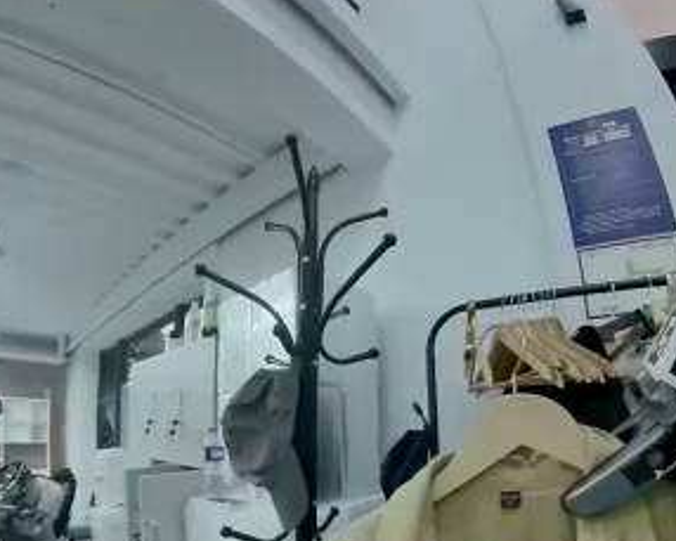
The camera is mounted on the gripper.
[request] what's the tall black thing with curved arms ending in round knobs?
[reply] It's a coat stand.
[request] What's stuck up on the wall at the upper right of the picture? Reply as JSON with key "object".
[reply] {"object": "blue poster"}
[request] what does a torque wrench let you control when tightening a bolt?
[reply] The tightening torque
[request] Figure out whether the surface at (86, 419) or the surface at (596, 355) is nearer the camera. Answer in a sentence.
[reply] Measured from the camera, the closer of the surface at (596, 355) and the surface at (86, 419) is the surface at (596, 355).
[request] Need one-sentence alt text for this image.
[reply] A room with white walls, with a cap on a black stand beside a rail of hangers and clothes.
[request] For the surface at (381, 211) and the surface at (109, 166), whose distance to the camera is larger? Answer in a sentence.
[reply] Of the surface at (381, 211) and the surface at (109, 166), the one sitting further away is the surface at (109, 166).
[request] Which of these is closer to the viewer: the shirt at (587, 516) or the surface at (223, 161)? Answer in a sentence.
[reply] In the depth comparison of the shirt at (587, 516) and the surface at (223, 161), the closer one is the shirt at (587, 516).
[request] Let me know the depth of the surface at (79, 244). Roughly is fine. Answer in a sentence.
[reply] The distance between the lens and the surface at (79, 244) is 2.6m.
